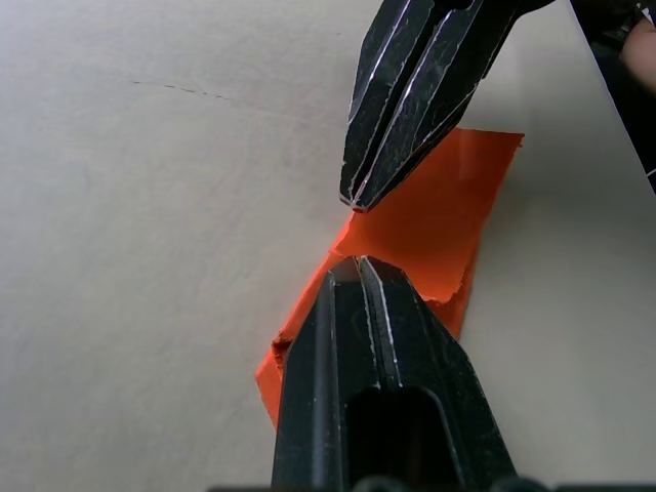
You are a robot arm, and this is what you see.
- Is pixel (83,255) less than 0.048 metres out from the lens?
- Nope.
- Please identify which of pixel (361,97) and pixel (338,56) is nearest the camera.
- Pixel (361,97).
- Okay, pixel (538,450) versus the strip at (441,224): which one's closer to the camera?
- Pixel (538,450).
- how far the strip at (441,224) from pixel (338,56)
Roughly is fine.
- 0.09 metres.
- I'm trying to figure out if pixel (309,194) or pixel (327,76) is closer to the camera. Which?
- Pixel (309,194).
